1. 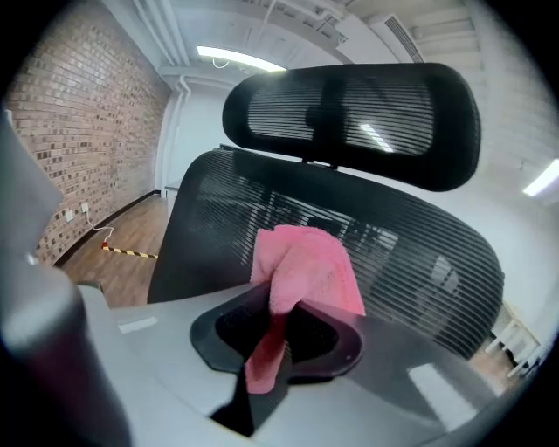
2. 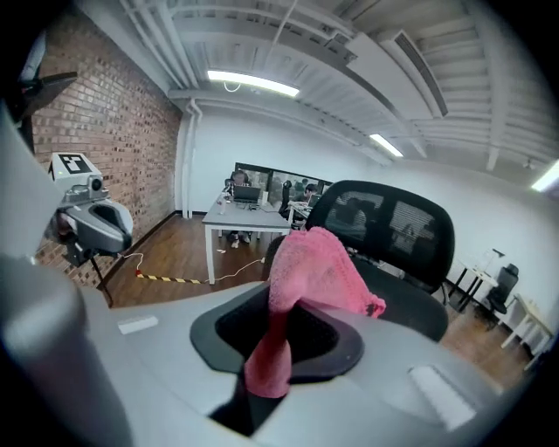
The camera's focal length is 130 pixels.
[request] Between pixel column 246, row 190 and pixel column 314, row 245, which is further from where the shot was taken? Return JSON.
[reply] {"result": "pixel column 246, row 190"}
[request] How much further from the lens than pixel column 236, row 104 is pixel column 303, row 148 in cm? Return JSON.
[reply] {"result_cm": 107.5}
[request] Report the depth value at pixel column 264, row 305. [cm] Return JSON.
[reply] {"result_cm": 8.6}
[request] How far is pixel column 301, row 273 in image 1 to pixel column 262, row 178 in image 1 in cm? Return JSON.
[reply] {"result_cm": 12.8}
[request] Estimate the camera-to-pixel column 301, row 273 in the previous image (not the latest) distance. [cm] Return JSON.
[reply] {"result_cm": 9.3}
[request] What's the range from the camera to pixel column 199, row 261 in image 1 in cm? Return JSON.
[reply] {"result_cm": 17.9}
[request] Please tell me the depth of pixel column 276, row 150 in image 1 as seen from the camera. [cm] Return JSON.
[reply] {"result_cm": 18.2}
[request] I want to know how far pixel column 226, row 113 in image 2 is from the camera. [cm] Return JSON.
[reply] {"result_cm": 211.4}
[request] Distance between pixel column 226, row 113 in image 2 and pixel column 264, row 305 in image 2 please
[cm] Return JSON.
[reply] {"result_cm": 317.2}
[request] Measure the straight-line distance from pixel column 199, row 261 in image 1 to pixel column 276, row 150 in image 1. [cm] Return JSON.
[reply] {"result_cm": 20.4}
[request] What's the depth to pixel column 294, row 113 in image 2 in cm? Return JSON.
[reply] {"result_cm": 214.5}
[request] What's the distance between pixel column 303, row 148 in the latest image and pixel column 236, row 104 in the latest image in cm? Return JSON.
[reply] {"result_cm": 170.3}
